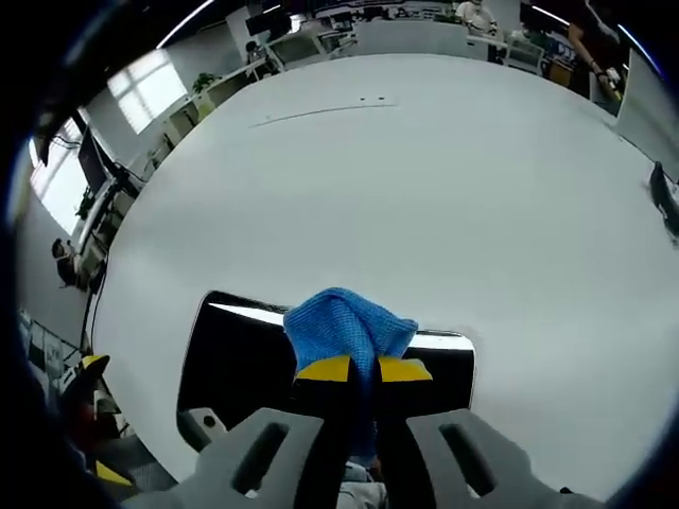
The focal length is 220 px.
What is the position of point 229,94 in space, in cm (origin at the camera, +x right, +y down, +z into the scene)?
(-215.5, -289.2, 270.8)

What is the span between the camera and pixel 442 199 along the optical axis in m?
0.185

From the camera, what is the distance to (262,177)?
0.820 feet

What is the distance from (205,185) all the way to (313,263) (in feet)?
0.826

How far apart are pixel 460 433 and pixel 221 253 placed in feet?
0.776

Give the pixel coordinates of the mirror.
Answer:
(239,361)

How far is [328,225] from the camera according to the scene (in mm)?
193

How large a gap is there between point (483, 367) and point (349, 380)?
0.092 m

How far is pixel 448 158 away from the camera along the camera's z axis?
0.697ft

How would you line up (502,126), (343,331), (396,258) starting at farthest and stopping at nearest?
(502,126), (396,258), (343,331)

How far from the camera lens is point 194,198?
26.8 cm

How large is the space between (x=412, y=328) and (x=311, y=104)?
41.9cm

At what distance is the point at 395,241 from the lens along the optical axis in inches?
6.82

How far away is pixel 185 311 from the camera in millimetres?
178

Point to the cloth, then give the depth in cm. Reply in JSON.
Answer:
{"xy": [345, 323], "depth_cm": 10.5}

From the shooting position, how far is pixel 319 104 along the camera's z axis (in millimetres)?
338

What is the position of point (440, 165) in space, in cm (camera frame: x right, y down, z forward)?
(9.4, -9.7, 20.8)

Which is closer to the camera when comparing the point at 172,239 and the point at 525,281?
the point at 525,281

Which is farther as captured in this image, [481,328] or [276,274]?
[276,274]
